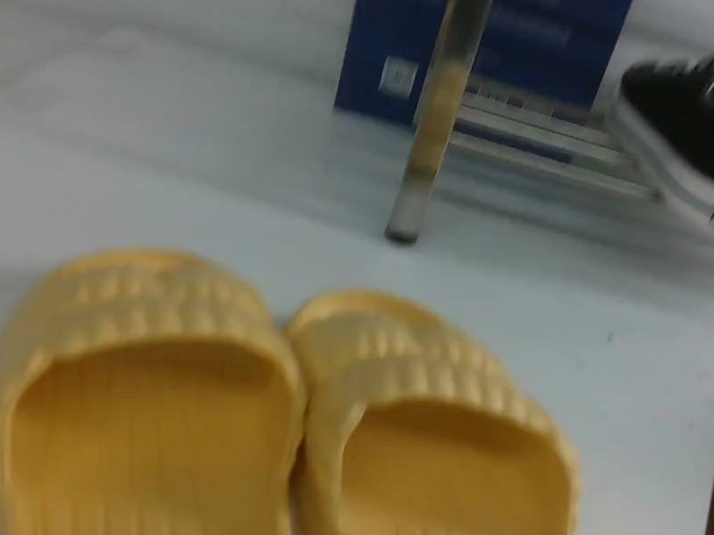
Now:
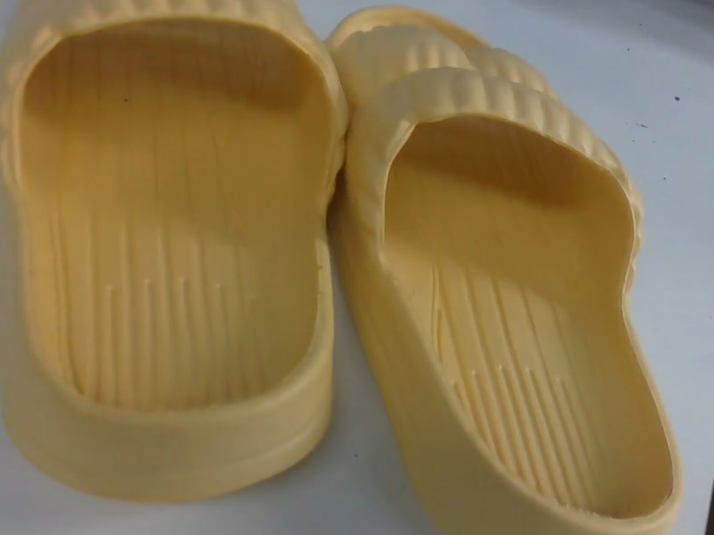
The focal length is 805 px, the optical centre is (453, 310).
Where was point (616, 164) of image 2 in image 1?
[548, 424]
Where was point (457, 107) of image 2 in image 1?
[401, 390]
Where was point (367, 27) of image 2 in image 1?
[325, 312]
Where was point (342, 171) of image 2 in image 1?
[303, 443]
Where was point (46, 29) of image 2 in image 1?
[39, 354]
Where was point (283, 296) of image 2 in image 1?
out of view
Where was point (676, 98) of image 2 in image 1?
[611, 338]
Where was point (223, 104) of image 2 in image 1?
[196, 386]
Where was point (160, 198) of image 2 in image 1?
[135, 482]
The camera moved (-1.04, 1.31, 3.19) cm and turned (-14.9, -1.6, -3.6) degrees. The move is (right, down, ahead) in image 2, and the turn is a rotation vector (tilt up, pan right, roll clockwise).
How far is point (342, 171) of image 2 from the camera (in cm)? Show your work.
Match in image 1: (303, 443)
Lens distortion: small
Without the rotation = (303, 443) rotated by (14.9, 1.6, 3.6) degrees = (326, 223)
Disparity in y = 223 - 171 = 52 px
Pixels from centre = 223 - 310 = -87 px
Depth = (focal length * move down - pixels from centre * move ahead) / disparity = (805 * 1.31 - (-87) * 3.19) / 52 = (1054.55 - (-277.53)) / 52 = 1332.08 / 52 = 25.6 cm
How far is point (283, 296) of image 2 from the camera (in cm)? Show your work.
Match in image 1: out of view, so can't triangulate
Depth ≈ 23.4 cm
